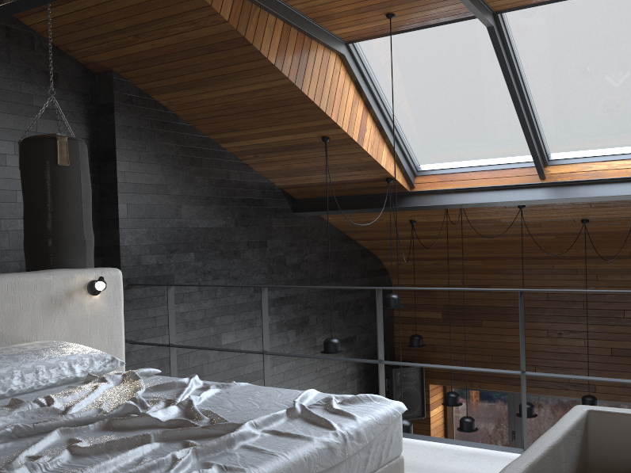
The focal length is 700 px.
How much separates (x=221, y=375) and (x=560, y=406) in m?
4.60

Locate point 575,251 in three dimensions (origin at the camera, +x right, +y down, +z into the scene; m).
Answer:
(2.90, 0.17, 7.71)

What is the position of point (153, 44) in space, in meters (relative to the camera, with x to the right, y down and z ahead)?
(-1.18, -1.40, 5.23)

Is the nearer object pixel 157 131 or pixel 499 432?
pixel 157 131

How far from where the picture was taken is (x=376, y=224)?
8.05 metres

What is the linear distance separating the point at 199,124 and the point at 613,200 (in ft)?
12.0

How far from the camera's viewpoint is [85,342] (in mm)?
3782

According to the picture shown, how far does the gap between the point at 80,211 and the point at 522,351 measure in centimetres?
290

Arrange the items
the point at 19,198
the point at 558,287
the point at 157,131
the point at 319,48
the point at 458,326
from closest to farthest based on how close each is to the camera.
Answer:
1. the point at 19,198
2. the point at 319,48
3. the point at 157,131
4. the point at 558,287
5. the point at 458,326

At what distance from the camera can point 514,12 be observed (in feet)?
17.3

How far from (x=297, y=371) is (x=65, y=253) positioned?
12.1ft

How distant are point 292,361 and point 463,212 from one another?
7.93 ft

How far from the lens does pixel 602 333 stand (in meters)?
8.03

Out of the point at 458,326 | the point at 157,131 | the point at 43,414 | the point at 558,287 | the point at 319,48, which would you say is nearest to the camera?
the point at 43,414

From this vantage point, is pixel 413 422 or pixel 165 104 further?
pixel 413 422

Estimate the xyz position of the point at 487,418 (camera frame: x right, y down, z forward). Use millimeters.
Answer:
(2316, 2449, 9315)

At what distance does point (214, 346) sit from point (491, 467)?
11.4ft

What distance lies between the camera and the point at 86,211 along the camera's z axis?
15.3 feet

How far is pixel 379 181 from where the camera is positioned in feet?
22.5

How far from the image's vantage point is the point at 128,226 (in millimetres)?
5781

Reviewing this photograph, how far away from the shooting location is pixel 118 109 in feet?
18.8

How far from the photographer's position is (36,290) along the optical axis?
3.56 m
